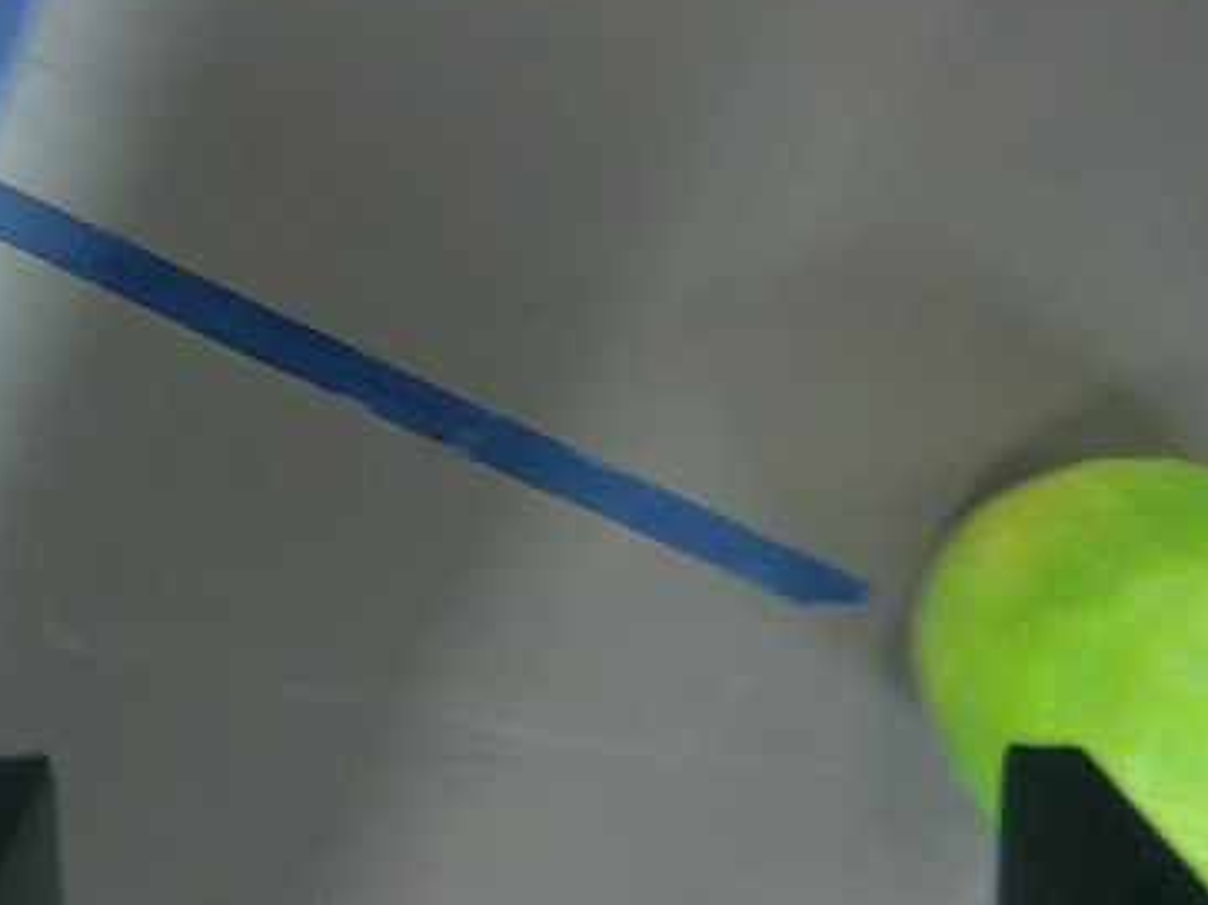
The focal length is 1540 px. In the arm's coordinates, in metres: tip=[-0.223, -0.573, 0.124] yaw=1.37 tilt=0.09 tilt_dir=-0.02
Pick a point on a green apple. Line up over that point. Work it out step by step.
Green apple: pixel (1146, 613)
Where the gripper would land: (457, 398)
Error right in the picture ≈ 0.107 m
Error up in the picture ≈ -0.024 m
Picture right, in the arm's axes = (cos(yaw), sin(yaw)) = (cos(1.37), sin(1.37)) = (0.199, 0.980)
Picture up, in the arm's axes = (-sin(yaw), cos(yaw)) = (-0.980, 0.199)
Move = error right × picture right + error up × picture up = 0.107 × (0.199, 0.980) + (-0.024) × (-0.980, 0.199) = (0.045, 0.100) m
Goal = tip + move = (-0.223, -0.573) + (0.045, 0.100) = (-0.178, -0.473) m
Distance to move = √(0.045² + 0.100²) = 0.110 m
Already lined up (within 0.02 m)? 0.110 ≥ 0.02, so no
